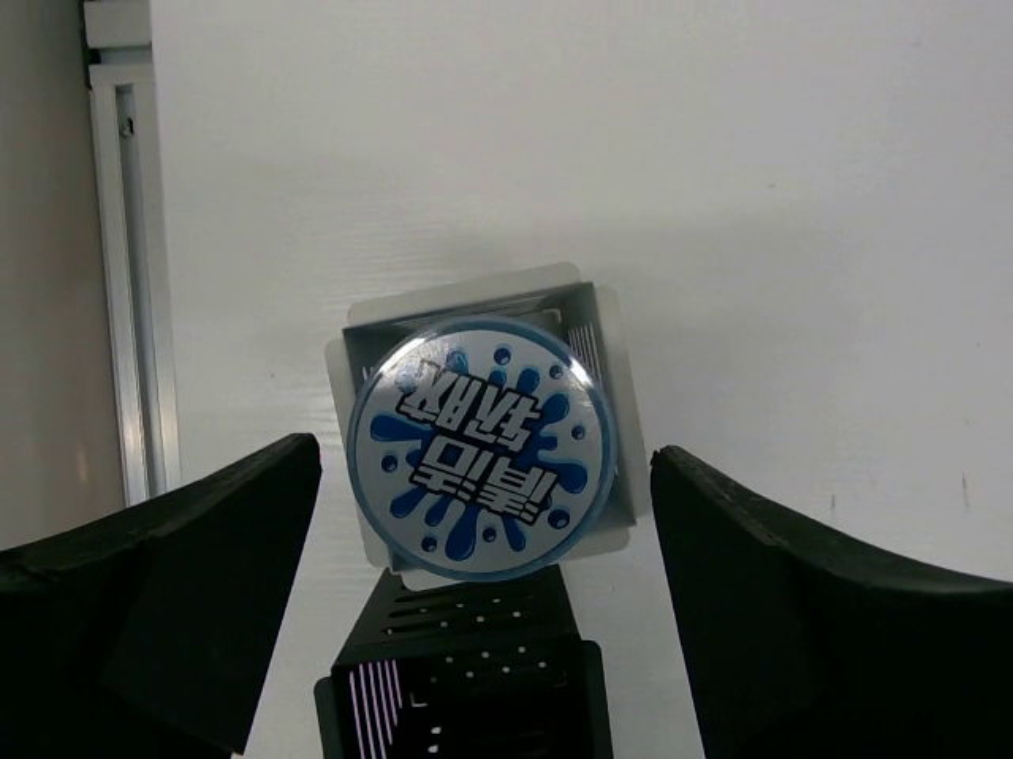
(1) How wide is the round blue tin at x=480, y=446 from the gripper's point of view? Tell me briefly.
Solution: My estimate is 6.3 cm.
(2) How far away from the viewer does the round blue tin at x=480, y=446 sit? Tell me briefly.
Solution: I'd estimate 14.7 cm.
